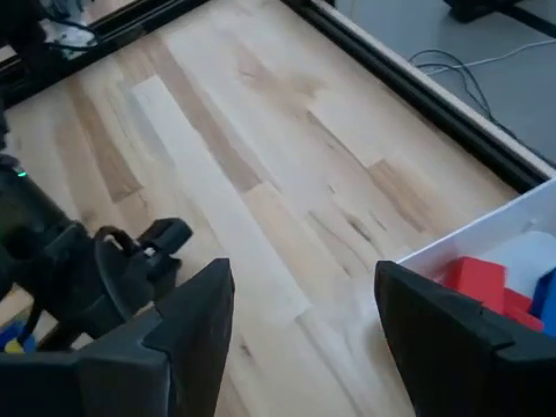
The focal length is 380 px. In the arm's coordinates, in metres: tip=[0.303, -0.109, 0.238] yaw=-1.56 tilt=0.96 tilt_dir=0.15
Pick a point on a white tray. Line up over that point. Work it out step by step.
White tray: pixel (498, 232)
Going straight down, the gripper lands at: (340, 392)
Offset right in the picture ≈ 0.142 m
Offset up in the picture ≈ 0.111 m
Picture right, in the arm's axes = (cos(yaw), sin(yaw)) = (cos(-1.56), sin(-1.56)) = (0.011, -1.000)
Picture up, in the arm's axes = (-sin(yaw), cos(yaw)) = (1.000, 0.011)
Move = offset right * picture right + offset up * picture up = 0.142 * (0.011, -1.000) + 0.111 * (1.000, 0.011) = (0.113, -0.141) m
New position = tip + move = (0.303, -0.109) + (0.113, -0.141) = (0.416, -0.250) m
Distance to move = sqrt(0.113^2 + (-0.141)^2) = 0.181 m
Lined up before the move (within 0.02 m)? 0.181 >= 0.02, so no
